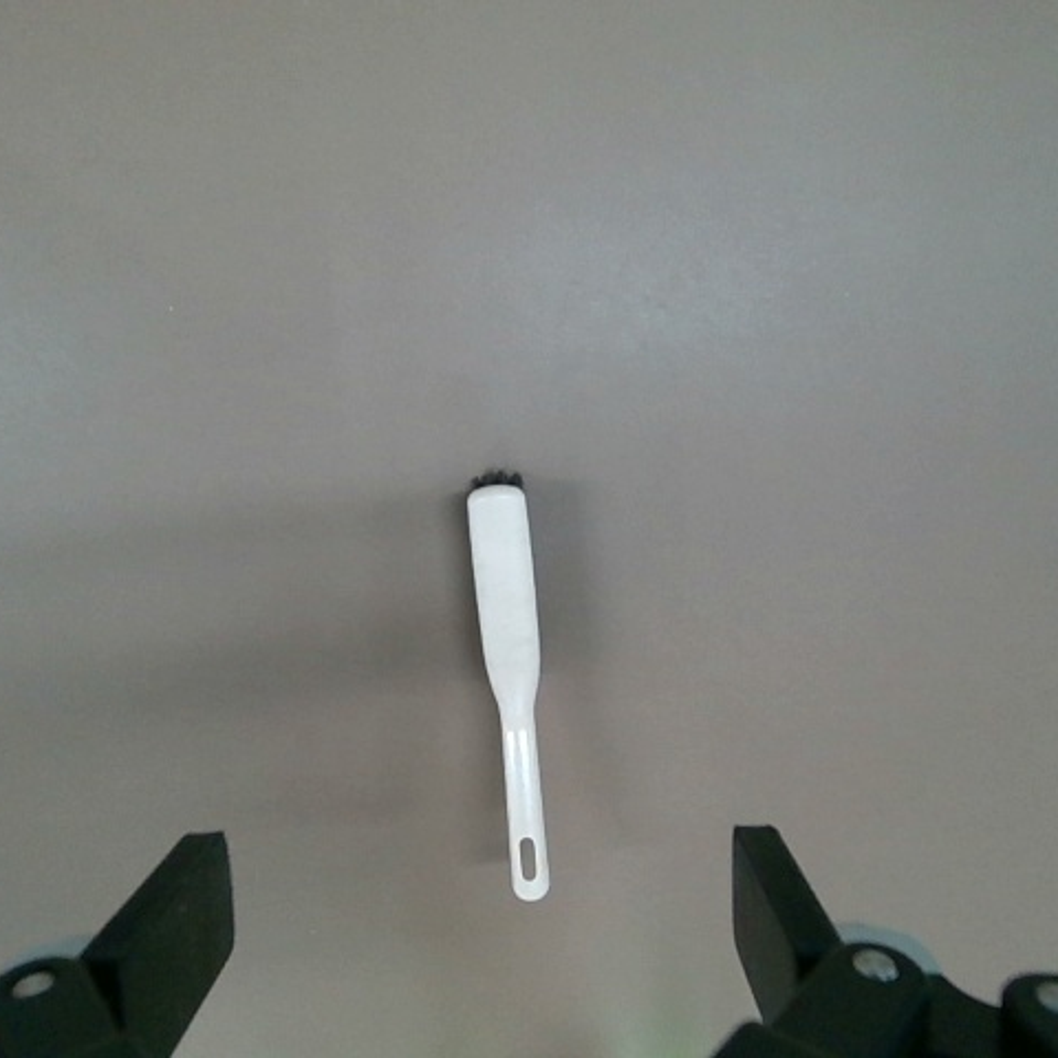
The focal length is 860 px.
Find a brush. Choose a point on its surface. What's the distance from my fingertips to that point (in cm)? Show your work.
Where the fingertips would meet: pixel (482, 843), depth ≈ 16.4 cm
Brush: pixel (505, 591), depth ≈ 57.6 cm
Forward = object depth − fingertip depth = 57.6 − 16.4 = 41.2 cm
Right of the fingertips ≈ -1.1 cm
Down from the fingertips ≈ -2.0 cm
Total distance = √(forward² + right² + down²) = √(41.2² + (-1.1)² + (-2.0)²) = 41.3 cm
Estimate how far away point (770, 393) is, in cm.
58.7
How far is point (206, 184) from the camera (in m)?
0.56
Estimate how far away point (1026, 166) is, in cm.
55.9
